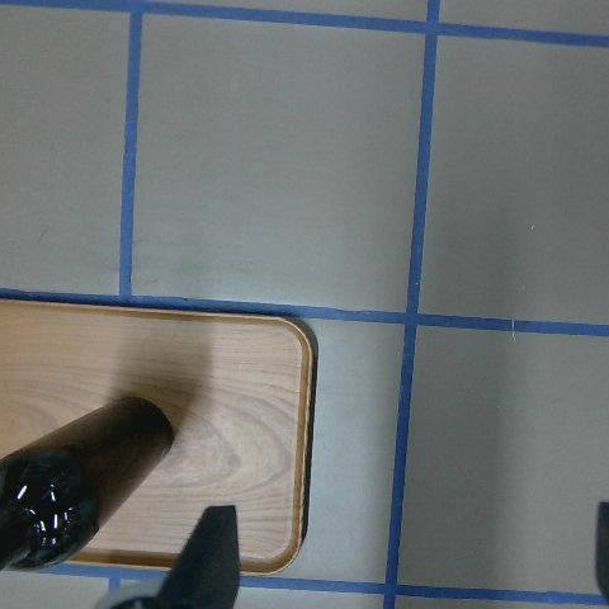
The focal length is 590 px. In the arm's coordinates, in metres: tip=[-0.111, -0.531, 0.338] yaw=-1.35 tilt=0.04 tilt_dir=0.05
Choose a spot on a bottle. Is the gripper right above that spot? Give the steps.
Bottle: at (61, 487)
Going straight down, the gripper lands at: (379, 347)
Error right in the image ≈ -0.191 m
Error up in the image ≈ -0.058 m
Image right, in the arm's axes = (cos(yaw), sin(yaw)) = (cos(-1.35), sin(-1.35)) = (0.219, -0.976)
Image up, in the arm's axes = (-sin(yaw), cos(yaw)) = (0.976, 0.219)
Move = error right × image right + error up × image up = -0.191 × (0.219, -0.976) + (-0.058) × (0.976, 0.219) = (-0.098, 0.174) m
New position = tip + move = (-0.111, -0.531) + (-0.098, 0.174) = (-0.209, -0.357) m
Length of the move = √((-0.098)² + 0.174²) = 0.200 m
Lined up (within 0.02 m)? 0.200 ≥ 0.02, so no
